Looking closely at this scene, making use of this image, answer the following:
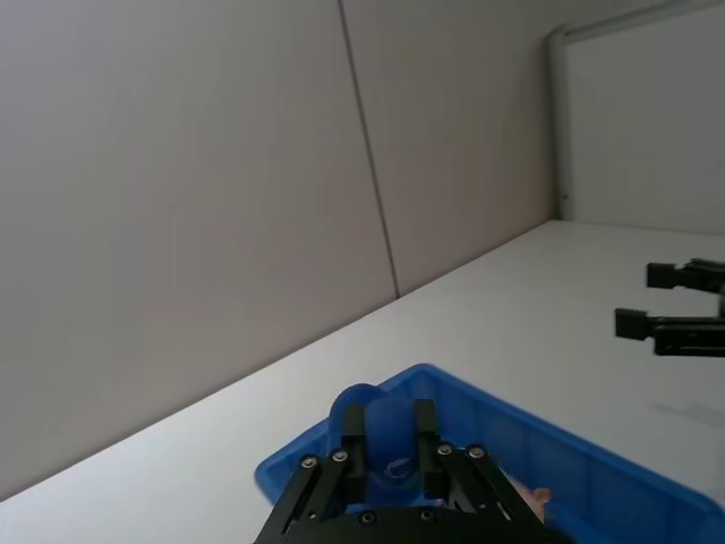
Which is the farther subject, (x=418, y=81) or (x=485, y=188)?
(x=485, y=188)

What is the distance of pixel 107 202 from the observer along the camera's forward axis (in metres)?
0.459

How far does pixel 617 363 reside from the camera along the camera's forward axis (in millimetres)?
472

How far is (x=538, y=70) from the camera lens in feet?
2.696

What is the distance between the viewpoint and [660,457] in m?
0.353

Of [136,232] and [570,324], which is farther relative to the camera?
[570,324]

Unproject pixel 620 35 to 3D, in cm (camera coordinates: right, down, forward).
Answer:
(41.2, -37.0, 71.2)

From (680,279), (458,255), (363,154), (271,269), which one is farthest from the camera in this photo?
(458,255)

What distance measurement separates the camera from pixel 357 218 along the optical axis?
0.653 meters

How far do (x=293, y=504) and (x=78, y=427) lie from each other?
0.464 m

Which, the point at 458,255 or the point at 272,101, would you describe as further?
the point at 458,255

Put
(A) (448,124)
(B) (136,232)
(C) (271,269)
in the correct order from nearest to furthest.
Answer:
(B) (136,232) → (C) (271,269) → (A) (448,124)

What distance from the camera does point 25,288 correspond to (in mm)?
428

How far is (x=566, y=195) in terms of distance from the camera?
88.9 centimetres

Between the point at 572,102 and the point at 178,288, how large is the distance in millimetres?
742

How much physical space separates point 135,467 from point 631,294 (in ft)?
2.085

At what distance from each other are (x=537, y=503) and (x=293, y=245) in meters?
0.412

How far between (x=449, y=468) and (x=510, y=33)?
803mm

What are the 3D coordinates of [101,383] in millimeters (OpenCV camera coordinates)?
(-287, 129, 483)

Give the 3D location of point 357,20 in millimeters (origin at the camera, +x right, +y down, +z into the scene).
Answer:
(-10, -330, 599)

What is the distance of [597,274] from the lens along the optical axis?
673 millimetres

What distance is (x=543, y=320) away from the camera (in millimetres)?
582

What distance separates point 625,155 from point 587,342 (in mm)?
428
